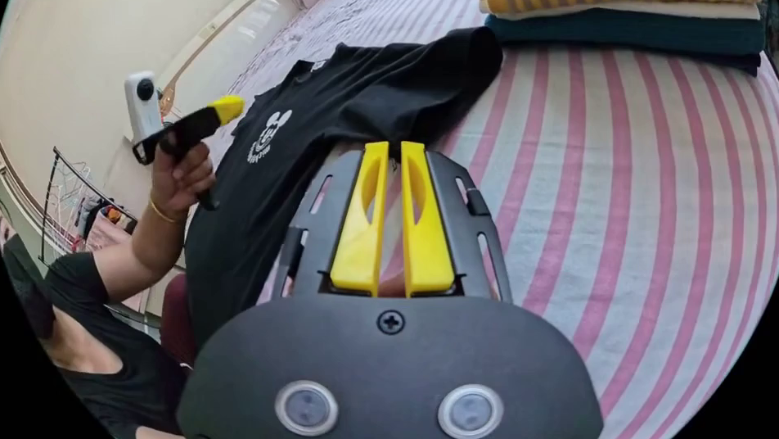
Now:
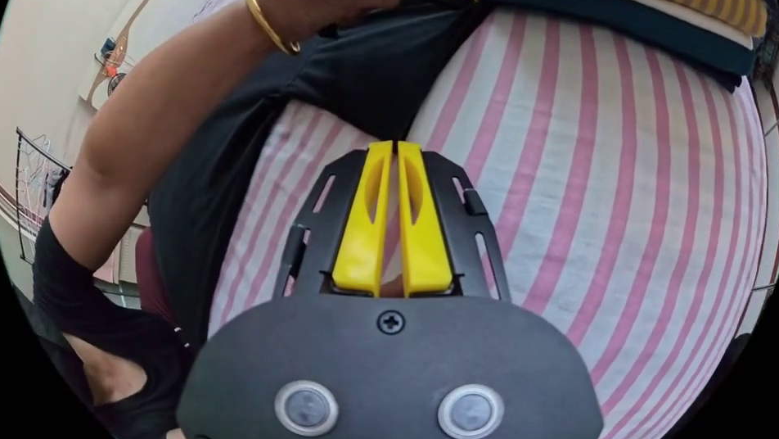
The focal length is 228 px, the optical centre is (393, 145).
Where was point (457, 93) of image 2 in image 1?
[488, 138]
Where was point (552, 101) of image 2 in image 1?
[584, 134]
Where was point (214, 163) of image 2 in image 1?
[256, 212]
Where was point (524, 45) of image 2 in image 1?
[549, 80]
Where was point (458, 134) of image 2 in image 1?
[493, 178]
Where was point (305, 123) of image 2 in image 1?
hidden
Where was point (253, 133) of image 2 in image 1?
[294, 185]
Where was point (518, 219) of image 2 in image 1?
[559, 259]
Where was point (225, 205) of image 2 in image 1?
[263, 252]
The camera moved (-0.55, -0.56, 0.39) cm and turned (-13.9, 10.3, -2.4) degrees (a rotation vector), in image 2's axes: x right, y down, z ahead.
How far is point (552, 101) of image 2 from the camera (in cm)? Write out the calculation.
Same point in image 1: (584, 134)
Lens distortion: too large to triangulate
Depth ≈ 14.7 cm
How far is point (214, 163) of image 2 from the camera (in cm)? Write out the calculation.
Same point in image 1: (256, 212)
Lens distortion: too large to triangulate
Depth ≈ 28.7 cm
